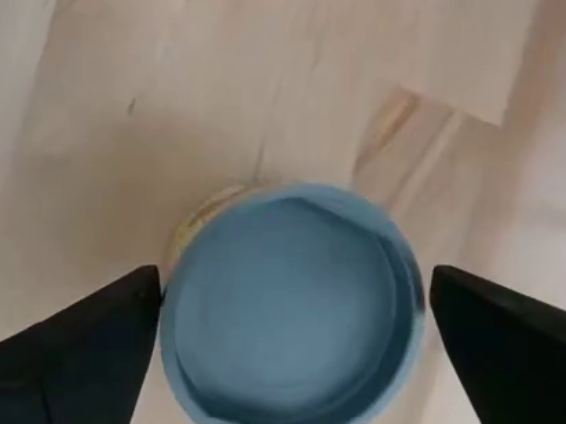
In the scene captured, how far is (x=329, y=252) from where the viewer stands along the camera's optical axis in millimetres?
111

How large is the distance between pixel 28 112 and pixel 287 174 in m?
0.073

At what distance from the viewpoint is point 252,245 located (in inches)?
4.20

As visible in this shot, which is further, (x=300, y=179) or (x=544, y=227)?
(x=544, y=227)

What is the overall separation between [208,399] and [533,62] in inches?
5.87

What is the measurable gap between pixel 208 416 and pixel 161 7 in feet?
0.345

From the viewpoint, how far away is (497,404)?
8.6 cm

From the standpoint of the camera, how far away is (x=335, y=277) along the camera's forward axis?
113 mm

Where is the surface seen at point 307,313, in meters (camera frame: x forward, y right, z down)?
(0.112, 0.006, 0.025)

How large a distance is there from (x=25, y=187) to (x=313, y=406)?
9.4 cm

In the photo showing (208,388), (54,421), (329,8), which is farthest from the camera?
(329,8)

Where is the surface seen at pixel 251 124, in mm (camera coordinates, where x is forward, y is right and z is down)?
(130, -9, -26)

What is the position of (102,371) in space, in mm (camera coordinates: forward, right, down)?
(74, -30, 27)

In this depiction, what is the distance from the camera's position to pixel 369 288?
11.5cm

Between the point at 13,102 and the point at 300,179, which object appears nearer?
the point at 13,102

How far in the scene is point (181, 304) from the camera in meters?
0.103

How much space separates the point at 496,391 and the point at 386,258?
0.039 meters

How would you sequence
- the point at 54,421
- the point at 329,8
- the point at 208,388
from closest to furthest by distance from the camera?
the point at 54,421
the point at 208,388
the point at 329,8

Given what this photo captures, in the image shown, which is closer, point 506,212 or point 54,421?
point 54,421

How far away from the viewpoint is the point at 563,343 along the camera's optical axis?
0.070 m

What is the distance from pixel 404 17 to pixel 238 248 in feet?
0.298

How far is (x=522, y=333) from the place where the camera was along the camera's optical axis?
0.257ft

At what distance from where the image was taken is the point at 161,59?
121 mm
